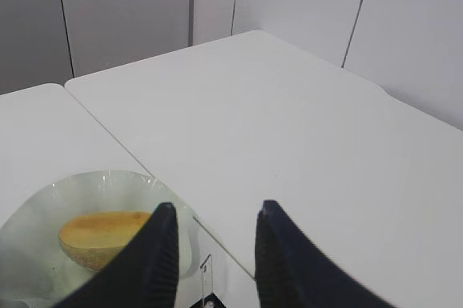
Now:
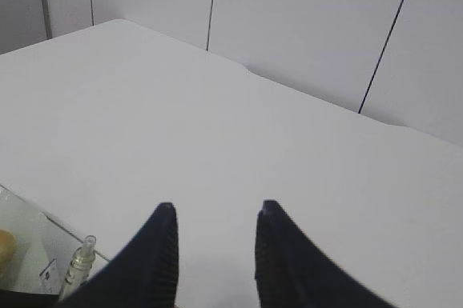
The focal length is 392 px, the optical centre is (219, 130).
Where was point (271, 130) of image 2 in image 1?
[407, 160]
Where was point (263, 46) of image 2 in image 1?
[406, 69]
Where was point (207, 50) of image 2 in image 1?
[342, 67]
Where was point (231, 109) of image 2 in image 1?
[364, 132]
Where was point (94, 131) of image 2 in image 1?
[229, 136]
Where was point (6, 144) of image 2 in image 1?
[155, 137]
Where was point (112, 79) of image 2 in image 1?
[247, 88]
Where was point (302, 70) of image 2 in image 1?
[449, 100]
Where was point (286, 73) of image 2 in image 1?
[429, 100]
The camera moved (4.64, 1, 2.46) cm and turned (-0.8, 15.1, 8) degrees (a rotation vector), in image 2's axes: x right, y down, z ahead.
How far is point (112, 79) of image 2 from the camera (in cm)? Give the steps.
In image 1: (247, 88)
Lens distortion: small
Without the rotation = (247, 88) rotated by (0.8, -15.1, -8) degrees = (136, 85)
Disparity in x = 136 - 112 = 24 px
Pixels from centre = 136 - 219 = -83 px
Depth = (focal length * move right - pixels from centre * move ahead) / disparity = (392 * 4.64 - (-83) * 2.46) / 24 = (1818.88 - (-204.18)) / 24 = 2023.06 / 24 = 84.3 cm
